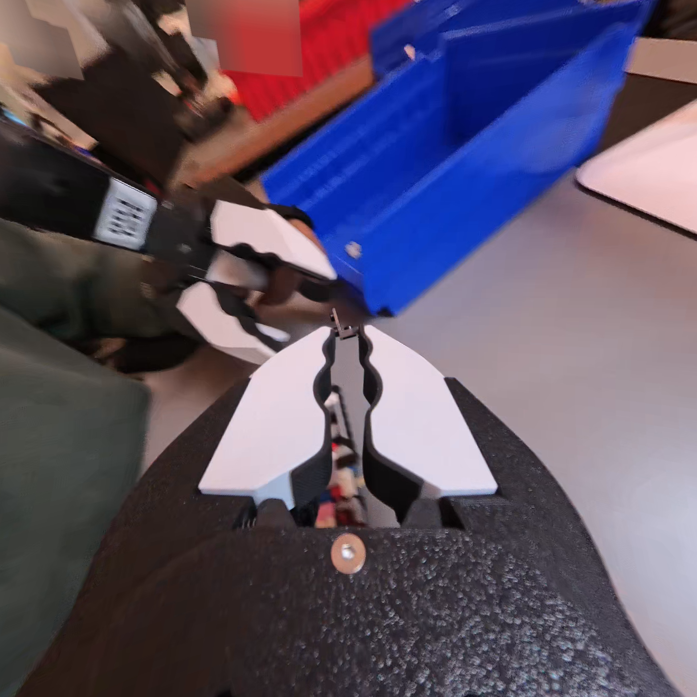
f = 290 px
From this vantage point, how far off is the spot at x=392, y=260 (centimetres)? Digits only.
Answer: 22.5
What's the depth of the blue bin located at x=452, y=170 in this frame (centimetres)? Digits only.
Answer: 20.1
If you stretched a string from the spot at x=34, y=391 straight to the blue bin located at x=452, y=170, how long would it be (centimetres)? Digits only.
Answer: 39.4
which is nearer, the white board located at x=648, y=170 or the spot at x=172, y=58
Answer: white board located at x=648, y=170
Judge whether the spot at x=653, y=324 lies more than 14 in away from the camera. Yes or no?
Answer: no
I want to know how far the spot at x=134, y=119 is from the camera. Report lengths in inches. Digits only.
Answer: 36.1
